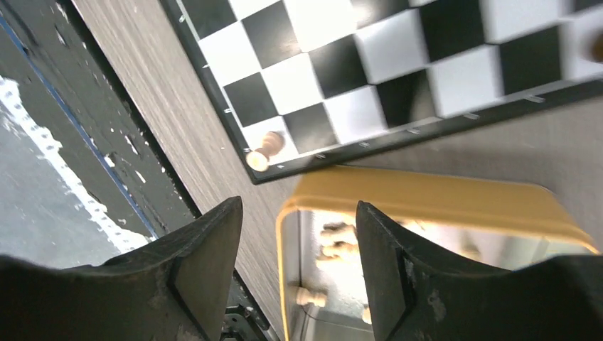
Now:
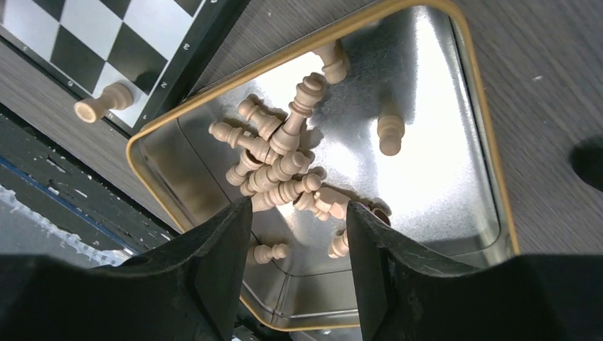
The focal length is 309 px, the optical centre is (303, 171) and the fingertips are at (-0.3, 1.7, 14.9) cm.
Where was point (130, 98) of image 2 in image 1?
[280, 148]
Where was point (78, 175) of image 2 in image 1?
[151, 163]
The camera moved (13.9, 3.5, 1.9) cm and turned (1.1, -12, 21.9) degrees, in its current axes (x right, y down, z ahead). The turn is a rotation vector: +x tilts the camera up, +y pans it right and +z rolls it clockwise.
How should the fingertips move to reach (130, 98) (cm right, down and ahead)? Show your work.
Match in image 1: (280, 148)
Lens distortion: small
Corrected for the turn = (280, 148) rotated by (-1.1, 12, -21.9) degrees = (338, 152)
Disparity in x = 338 − 130 = 208 px
Pixels from centre = 338 − 303 = 35 px
Depth = (focal length × move right − pixels from centre × move ahead) ÷ disparity = (309 × 13.9 − 35 × 1.9) ÷ 208 = (4295.1 − 66.5) ÷ 208 = 4228.6 ÷ 208 = 20.3 cm
Right of the camera ≈ -11.5 cm
Down from the camera ≈ -4.9 cm
From the fingertips = (right, down, depth) − fingertips = (-11.5, -4.9, 20.3) − (-0.3, 1.7, 14.9) = (-11.2, -6.6, 5.4) cm
Would the fingertips close on that exact spot? no
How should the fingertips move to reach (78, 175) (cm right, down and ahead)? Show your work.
Match in image 1: (151, 163)
Lens distortion: small
Corrected for the turn = (151, 163) rotated by (-1.1, 12, -21.9) degrees = (232, 211)
Disparity in x = 232 − 78 = 154 px
Pixels from centre = 232 − 303 = -71 px
Depth = (focal length × move right − pixels from centre × move ahead) ÷ disparity = (309 × 13.9 − (-71) × 1.9) ÷ 154 = (4295.1 − (-134.9)) ÷ 154 = 4430 ÷ 154 = 28.8 cm
Right of the camera ≈ -21.3 cm
Down from the camera ≈ 0.4 cm
From the fingertips = (right, down, depth) − fingertips = (-21.3, 0.4, 28.8) − (-0.3, 1.7, 14.9) = (-21.0, -1.3, 13.9) cm
Would the fingertips close on that exact spot? no
